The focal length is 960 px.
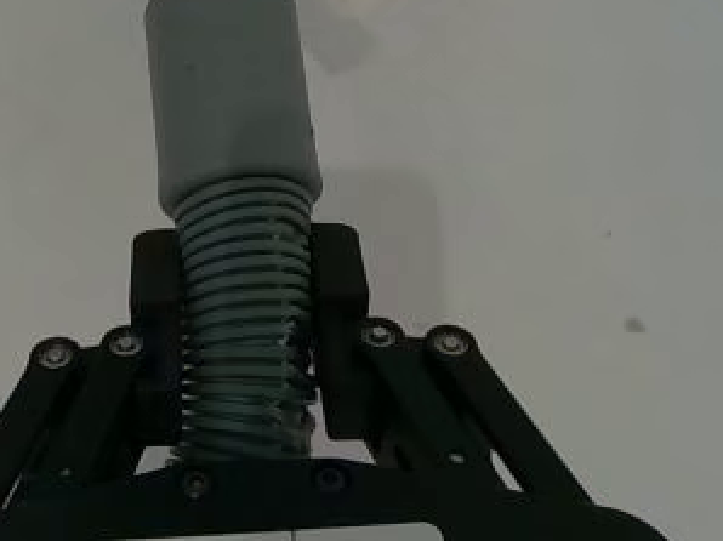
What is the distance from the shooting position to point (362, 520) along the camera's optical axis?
116mm

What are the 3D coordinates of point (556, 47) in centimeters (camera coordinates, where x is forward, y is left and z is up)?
(35.1, -6.9, 8.1)

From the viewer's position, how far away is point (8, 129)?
0.287 meters

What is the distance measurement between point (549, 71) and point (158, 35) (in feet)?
0.664

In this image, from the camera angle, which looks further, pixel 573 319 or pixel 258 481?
pixel 573 319

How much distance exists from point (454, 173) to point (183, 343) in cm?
17.9

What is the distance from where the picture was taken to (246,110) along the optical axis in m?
0.168

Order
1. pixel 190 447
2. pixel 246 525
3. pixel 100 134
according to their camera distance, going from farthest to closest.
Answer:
pixel 100 134, pixel 190 447, pixel 246 525

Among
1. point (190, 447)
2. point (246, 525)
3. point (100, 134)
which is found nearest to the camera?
point (246, 525)

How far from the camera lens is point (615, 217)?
327 mm

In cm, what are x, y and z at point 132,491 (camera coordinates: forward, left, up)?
(11.6, 2.8, -2.7)

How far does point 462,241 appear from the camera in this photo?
12.31 inches

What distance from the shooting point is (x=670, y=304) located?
31.7 centimetres

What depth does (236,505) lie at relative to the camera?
0.115 meters

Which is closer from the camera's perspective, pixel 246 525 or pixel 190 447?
pixel 246 525

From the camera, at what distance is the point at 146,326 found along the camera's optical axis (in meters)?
0.157

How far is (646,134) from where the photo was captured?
1.130 ft

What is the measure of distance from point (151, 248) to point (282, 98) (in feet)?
0.118

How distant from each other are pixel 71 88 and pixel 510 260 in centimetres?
15.1

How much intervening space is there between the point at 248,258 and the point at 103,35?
0.178 m

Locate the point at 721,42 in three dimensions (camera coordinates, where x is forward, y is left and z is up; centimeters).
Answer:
(37.1, -13.2, 8.6)

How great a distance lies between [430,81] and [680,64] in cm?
9.5
